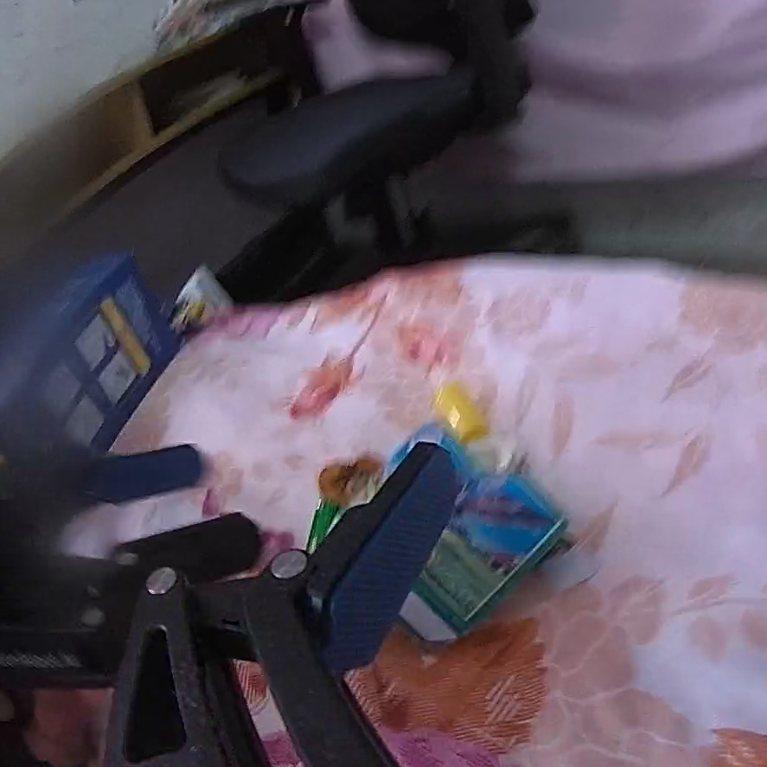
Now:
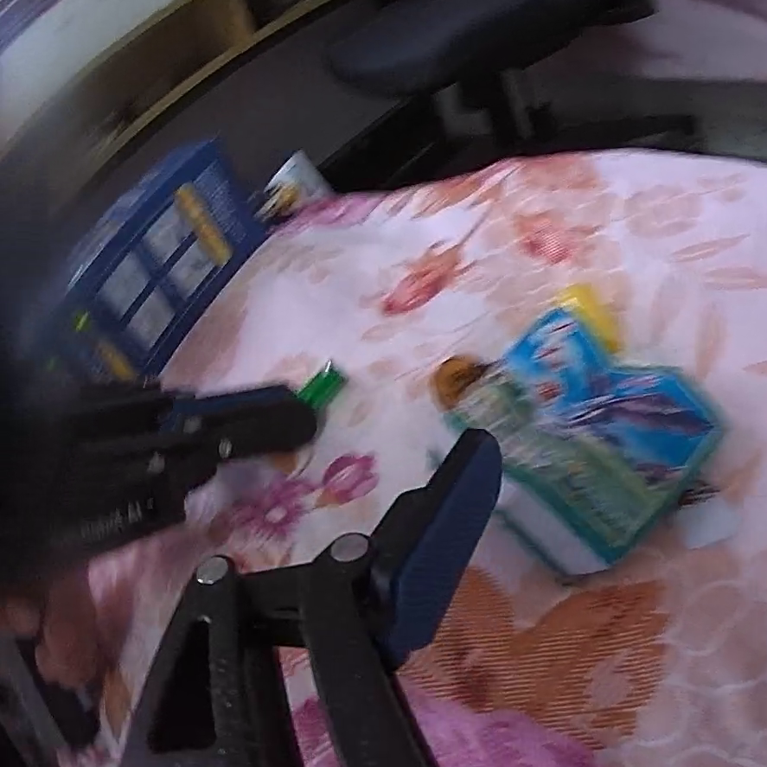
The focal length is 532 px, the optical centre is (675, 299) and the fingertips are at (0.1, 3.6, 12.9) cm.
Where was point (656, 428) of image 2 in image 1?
[498, 523]
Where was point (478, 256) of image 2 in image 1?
[367, 364]
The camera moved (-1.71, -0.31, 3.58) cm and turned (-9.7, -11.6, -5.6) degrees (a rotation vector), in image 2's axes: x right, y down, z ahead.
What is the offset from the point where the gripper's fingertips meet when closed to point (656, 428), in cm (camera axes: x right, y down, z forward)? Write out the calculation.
In image 1: (498, 523)
Lens distortion: too large to triangulate
Depth by eye ≈ 13.9 cm
Right of the camera = (x - centre x) * depth / focal length = (656 - 675) * 13.9 / 532 = -0.5 cm
Down from the camera = (y - centre y) * depth / focal length = (428 - 299) * 13.9 / 532 = 3.4 cm
Offset = (right, down, depth) - fingertips = (-0.5, 3.4, 13.9) - (0.1, 3.6, 12.9) = (-0.6, -0.2, 1.0) cm
If I closed now, would that point be between the fingertips? maybe
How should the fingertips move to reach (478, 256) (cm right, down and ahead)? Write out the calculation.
In image 1: (367, 364)
Lens distortion: too large to triangulate
Depth by eye ≈ 22.5 cm
Right of the camera ≈ -8.8 cm
Down from the camera ≈ -1.9 cm
Offset = (right, down, depth) - fingertips = (-8.8, -1.9, 22.5) - (0.1, 3.6, 12.9) = (-8.9, -5.5, 9.6) cm
If I closed now, would that point be between the fingertips? no
